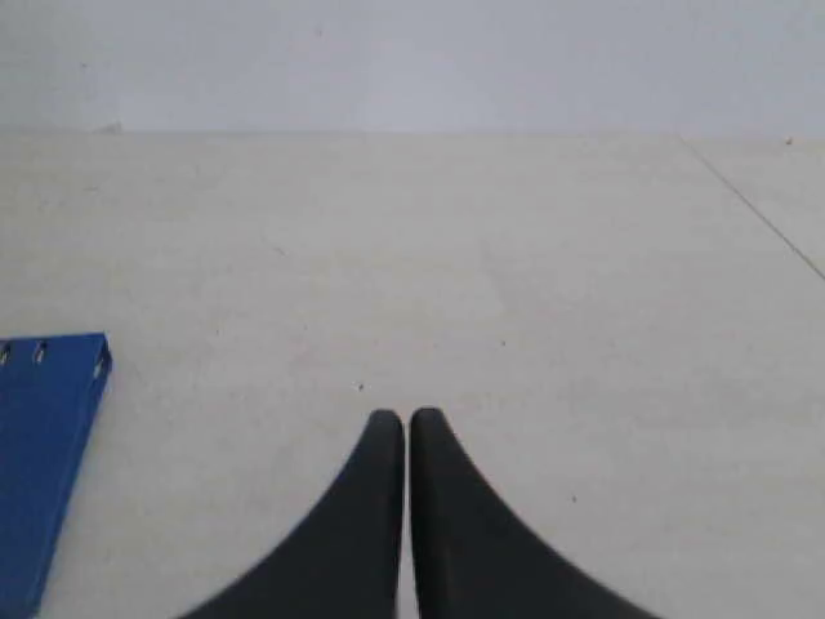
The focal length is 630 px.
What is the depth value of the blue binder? 0.318 metres.
